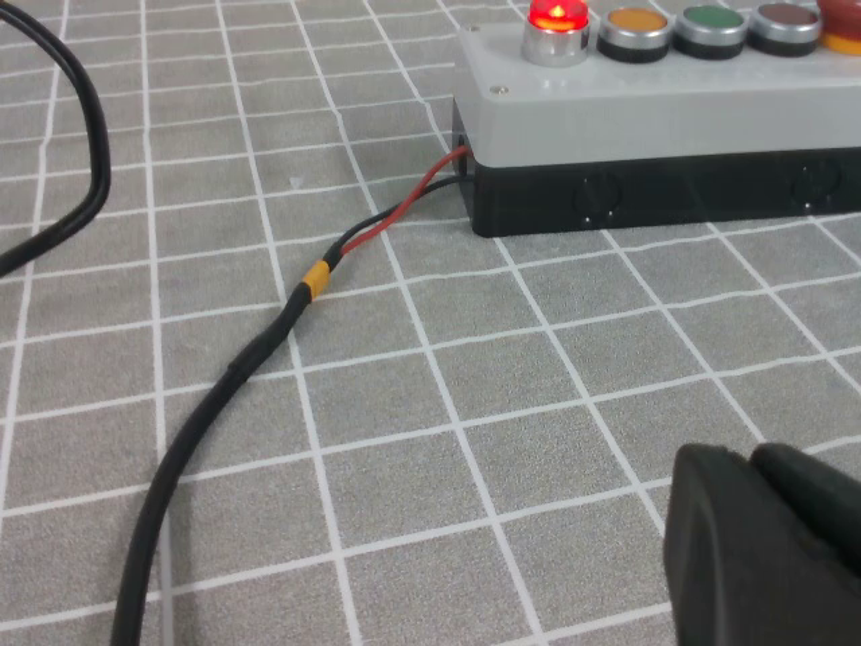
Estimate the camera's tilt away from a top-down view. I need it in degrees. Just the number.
48
